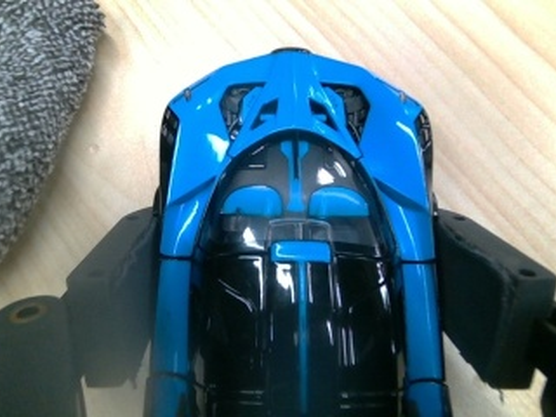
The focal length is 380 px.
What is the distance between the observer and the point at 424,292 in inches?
2.97

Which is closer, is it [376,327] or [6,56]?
[376,327]

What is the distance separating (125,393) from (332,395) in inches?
1.93

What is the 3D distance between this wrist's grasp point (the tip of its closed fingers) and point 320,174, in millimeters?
35

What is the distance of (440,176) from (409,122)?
3.9 cm

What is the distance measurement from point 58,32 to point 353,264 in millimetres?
108

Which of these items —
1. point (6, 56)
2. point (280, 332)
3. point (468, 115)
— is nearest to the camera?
point (280, 332)

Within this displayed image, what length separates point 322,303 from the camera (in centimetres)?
7.2

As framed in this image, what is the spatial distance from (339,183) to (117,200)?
7.0cm

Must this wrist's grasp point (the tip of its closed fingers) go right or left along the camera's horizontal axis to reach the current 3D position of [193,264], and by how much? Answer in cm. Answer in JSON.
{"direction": "left", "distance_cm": 2.0}

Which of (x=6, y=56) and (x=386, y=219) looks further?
(x=6, y=56)

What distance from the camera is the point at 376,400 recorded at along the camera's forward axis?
0.071 meters

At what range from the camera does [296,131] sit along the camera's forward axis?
81 millimetres

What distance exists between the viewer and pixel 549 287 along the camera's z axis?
0.063 metres

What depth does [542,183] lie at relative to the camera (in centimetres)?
11.7

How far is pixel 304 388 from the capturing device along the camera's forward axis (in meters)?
0.068

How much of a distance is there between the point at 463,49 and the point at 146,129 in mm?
109

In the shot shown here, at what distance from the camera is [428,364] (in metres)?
0.071

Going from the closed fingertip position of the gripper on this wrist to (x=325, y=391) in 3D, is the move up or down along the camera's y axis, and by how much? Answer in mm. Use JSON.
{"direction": "down", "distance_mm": 27}

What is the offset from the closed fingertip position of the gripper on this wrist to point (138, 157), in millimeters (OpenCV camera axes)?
(-47, -23, 5)

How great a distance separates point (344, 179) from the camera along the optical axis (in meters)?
0.081

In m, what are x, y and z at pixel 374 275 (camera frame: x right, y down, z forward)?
(0.019, 0.013, 0.076)

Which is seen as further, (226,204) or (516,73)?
(516,73)

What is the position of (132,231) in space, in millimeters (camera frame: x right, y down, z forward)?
(-30, 5, 76)

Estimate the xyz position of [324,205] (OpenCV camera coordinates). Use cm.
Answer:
(0.9, -0.1, 7.8)

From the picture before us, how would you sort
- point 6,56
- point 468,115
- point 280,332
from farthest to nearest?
point 468,115, point 6,56, point 280,332

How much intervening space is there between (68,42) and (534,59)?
0.149 metres
